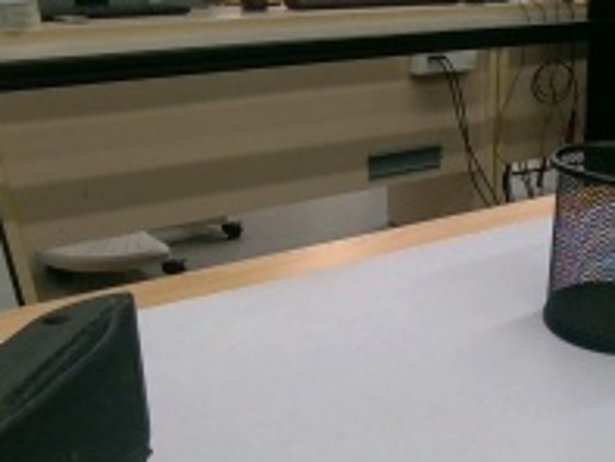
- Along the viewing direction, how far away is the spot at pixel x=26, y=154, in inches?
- 54.6 in.
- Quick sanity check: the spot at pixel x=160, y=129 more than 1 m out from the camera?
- Yes.
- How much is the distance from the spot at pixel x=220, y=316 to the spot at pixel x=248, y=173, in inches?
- 45.4 in.
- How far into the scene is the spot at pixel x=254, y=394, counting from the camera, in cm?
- 34.1 cm.
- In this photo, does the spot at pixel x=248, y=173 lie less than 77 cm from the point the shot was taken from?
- No.
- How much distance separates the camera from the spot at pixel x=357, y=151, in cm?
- 164.2 cm.
